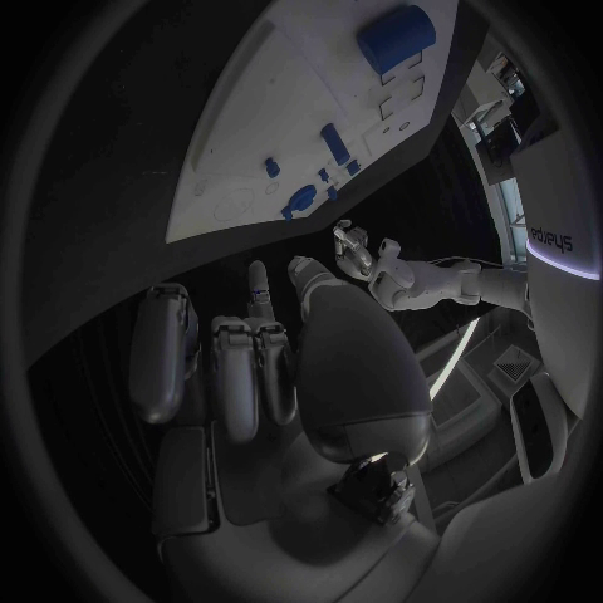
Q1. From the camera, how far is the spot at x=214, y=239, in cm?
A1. 27.2cm

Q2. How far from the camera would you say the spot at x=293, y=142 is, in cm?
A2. 14.7cm

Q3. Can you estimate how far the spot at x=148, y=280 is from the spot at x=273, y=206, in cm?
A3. 24.7cm

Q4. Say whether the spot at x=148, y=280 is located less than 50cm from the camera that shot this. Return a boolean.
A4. True

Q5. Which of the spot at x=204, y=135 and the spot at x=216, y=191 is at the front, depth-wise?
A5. The spot at x=204, y=135

